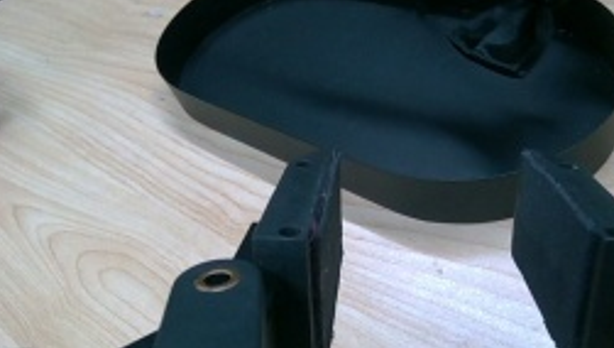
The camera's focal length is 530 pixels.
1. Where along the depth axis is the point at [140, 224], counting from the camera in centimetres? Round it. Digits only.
30
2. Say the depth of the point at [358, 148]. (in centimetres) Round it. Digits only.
28
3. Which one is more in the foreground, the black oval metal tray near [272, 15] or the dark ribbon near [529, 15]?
dark ribbon
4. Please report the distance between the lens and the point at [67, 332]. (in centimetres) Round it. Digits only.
26
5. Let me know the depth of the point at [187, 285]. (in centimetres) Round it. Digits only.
7
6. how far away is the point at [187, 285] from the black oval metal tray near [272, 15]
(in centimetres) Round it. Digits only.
35
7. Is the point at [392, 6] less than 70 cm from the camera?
Yes
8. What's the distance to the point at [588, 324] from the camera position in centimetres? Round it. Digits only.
7
